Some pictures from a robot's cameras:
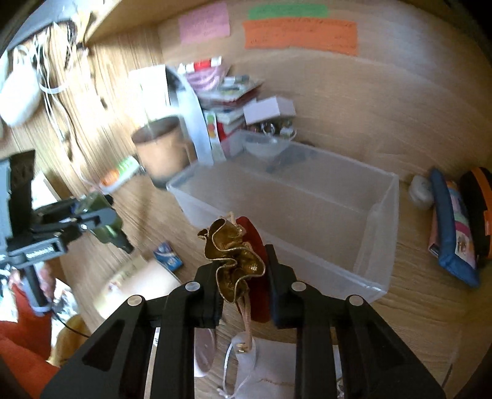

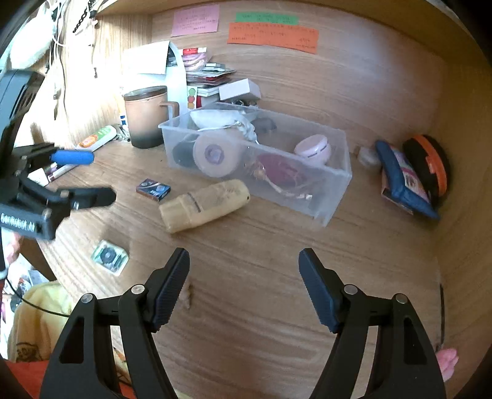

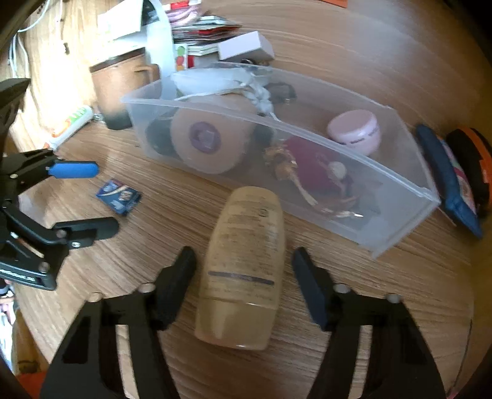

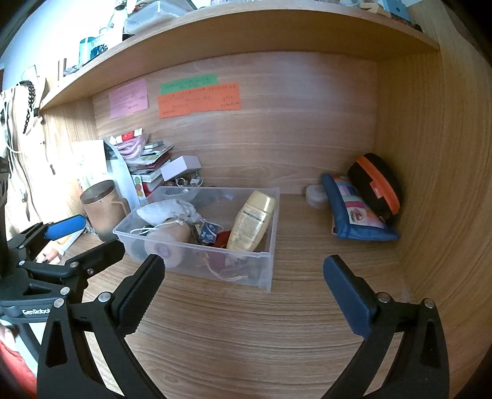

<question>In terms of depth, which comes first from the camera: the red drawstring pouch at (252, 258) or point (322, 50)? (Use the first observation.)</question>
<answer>the red drawstring pouch at (252, 258)</answer>
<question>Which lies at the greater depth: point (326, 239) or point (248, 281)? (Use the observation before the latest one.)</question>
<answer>point (326, 239)</answer>
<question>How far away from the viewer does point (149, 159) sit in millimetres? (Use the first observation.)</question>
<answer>278 mm</answer>
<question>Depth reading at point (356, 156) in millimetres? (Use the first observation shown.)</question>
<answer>317 mm</answer>
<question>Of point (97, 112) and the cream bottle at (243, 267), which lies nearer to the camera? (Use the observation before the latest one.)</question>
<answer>the cream bottle at (243, 267)</answer>
